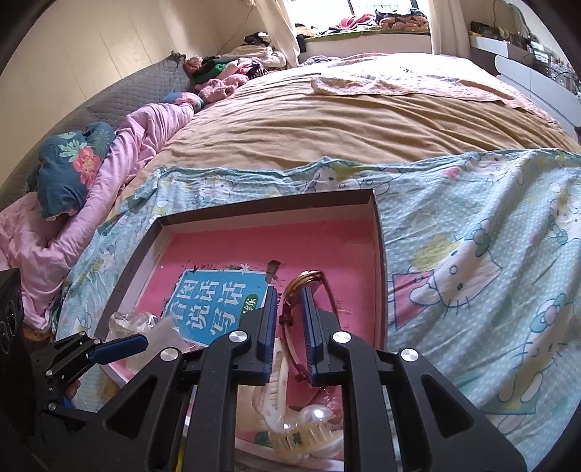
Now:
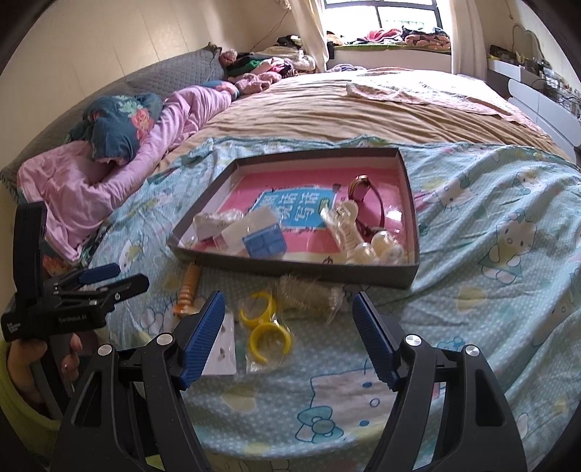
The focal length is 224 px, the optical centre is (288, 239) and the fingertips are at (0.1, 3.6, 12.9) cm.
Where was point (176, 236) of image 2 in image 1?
[99, 338]
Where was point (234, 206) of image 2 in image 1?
[155, 291]
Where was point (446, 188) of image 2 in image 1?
[452, 270]
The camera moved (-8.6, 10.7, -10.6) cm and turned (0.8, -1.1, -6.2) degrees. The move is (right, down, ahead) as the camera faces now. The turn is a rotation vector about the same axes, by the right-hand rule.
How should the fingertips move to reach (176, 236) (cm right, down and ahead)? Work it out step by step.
Match in image 1: (99, 338)
Lens distortion: too large to triangulate
Estimated depth ~ 29.3 cm
Right of the camera ~ -16.1 cm
Down from the camera ~ -0.4 cm
Offset = (right, down, depth) - fingertips = (-16.1, -0.4, 29.3) - (0.1, 3.6, 12.9) = (-16.2, -4.0, 16.4) cm
Between the fingers? no
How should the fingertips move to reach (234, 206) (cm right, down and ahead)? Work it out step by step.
Match in image 1: (155, 291)
Lens distortion: too large to triangulate
Estimated depth ~ 35.5 cm
Right of the camera ~ -8.9 cm
Down from the camera ~ -5.4 cm
Offset = (right, down, depth) - fingertips = (-8.9, -5.4, 35.5) - (0.1, 3.6, 12.9) = (-9.0, -9.0, 22.6) cm
Between the fingers? no
